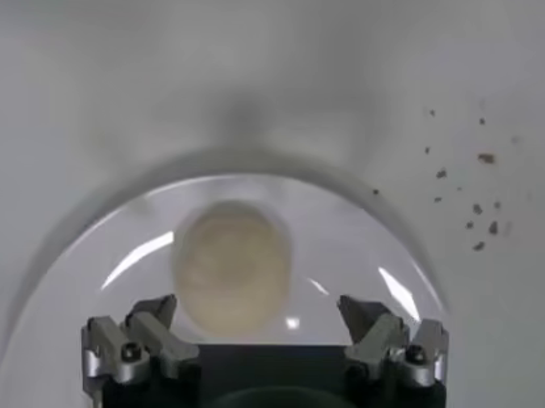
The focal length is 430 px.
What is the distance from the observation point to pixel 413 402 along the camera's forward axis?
0.462 ft

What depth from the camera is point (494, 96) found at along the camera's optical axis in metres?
0.366

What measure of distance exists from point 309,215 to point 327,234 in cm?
2.0

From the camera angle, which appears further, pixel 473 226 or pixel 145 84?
pixel 473 226

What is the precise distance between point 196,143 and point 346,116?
0.119 meters

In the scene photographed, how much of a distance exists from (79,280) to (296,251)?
15.2cm

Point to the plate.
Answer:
[70,276]

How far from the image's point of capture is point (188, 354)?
0.485 feet

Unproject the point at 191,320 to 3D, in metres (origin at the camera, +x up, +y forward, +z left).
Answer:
(-0.083, 0.303, 0.059)

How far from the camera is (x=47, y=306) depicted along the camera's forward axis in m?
0.271

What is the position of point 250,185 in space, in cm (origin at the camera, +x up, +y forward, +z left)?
(1.3, 29.8, 1.6)

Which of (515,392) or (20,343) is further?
(515,392)

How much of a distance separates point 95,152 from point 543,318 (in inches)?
14.70

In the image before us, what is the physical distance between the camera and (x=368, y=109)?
0.345 m

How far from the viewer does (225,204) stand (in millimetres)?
300

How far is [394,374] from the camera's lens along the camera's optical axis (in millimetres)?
155

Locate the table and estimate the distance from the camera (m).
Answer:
(12, 105), 0.296 m

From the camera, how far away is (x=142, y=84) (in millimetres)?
314

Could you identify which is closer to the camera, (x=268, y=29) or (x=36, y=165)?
(x=36, y=165)
